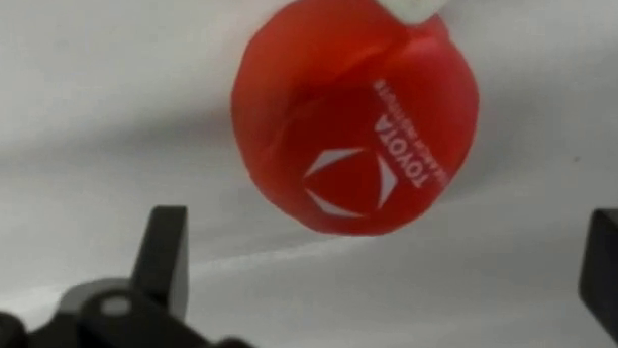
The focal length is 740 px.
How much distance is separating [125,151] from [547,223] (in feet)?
0.457

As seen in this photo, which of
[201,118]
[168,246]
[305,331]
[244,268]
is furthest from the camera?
[305,331]

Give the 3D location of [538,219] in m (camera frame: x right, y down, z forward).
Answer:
(0.074, 0.014, 0.250)

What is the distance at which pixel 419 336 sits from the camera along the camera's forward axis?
275 mm

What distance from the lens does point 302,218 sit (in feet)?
0.568

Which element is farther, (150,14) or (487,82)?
(487,82)

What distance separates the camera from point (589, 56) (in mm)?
215

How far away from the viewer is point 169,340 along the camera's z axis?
0.105 meters

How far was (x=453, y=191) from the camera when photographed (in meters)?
0.237

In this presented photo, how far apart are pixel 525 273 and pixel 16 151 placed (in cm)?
17.3

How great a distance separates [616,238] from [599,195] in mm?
102

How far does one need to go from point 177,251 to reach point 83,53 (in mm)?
76

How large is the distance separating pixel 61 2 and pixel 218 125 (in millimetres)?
54

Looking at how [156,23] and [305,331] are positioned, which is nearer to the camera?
[156,23]

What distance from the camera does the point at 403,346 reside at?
27.7 centimetres

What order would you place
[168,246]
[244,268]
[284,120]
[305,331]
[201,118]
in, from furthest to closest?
[305,331], [244,268], [201,118], [284,120], [168,246]

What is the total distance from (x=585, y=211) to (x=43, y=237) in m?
0.173

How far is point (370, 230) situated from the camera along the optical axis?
0.172 metres

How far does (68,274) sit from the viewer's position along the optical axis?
0.230 metres

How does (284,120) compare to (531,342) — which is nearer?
(284,120)

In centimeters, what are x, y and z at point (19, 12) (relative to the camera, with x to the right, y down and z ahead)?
(-7.2, -4.0, 17.7)

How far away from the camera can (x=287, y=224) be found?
0.233 meters

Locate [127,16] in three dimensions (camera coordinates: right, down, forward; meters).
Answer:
(-0.046, -0.040, 0.183)
